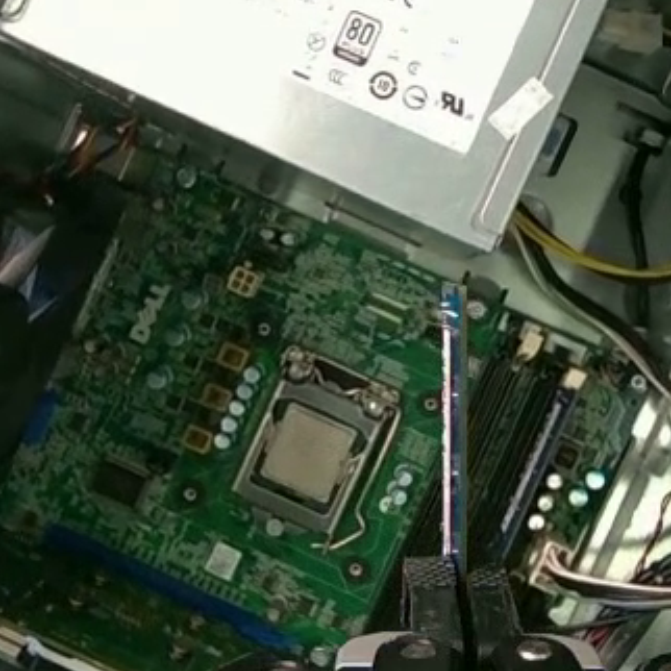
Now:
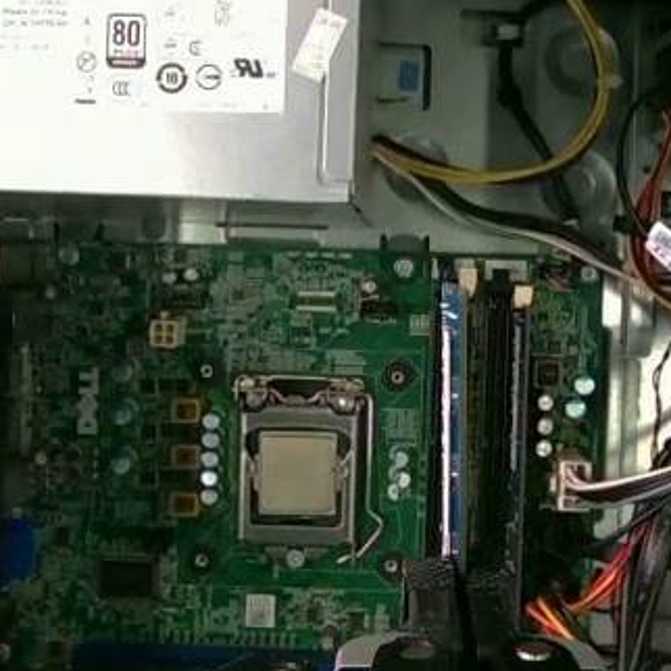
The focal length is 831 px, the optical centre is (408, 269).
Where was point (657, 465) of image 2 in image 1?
[637, 581]
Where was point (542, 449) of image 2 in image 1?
[534, 522]
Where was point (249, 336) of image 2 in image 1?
[313, 313]
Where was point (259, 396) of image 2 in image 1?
[302, 371]
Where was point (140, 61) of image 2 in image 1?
[362, 60]
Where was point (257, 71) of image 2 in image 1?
[458, 109]
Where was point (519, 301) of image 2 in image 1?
[570, 382]
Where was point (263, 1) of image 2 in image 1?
[488, 51]
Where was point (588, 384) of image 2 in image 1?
[598, 480]
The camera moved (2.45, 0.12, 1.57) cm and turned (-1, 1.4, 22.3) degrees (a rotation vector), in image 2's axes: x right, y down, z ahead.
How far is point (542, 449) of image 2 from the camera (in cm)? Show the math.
In image 1: (534, 522)
Lens distortion: small
Corrected for the turn = (534, 522) rotated by (1, -1.4, -22.3) degrees = (596, 443)
Disparity in x = 596 - 542 = 54 px
Pixels from centre = 596 - 408 = 188 px
Depth = (focal length × move right - pixels from centre × move ahead) / disparity = (831 × 2.45 - 188 × 1.57) / 54 = (2035.95 - 295.16) / 54 = 1740.79 / 54 = 32.2 cm
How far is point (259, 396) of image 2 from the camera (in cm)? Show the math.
In image 1: (302, 371)
Lens distortion: small
Corrected for the turn = (302, 371) rotated by (1, -1.4, -22.3) degrees = (326, 393)
Disparity in x = 326 - 259 = 67 px
Pixels from centre = 326 - 408 = -82 px
Depth = (focal length × move right - pixels from centre × move ahead) / disparity = (831 × 2.45 - (-82) × 1.57) / 67 = (2035.95 - (-128.74)) / 67 = 2164.69 / 67 = 32.3 cm
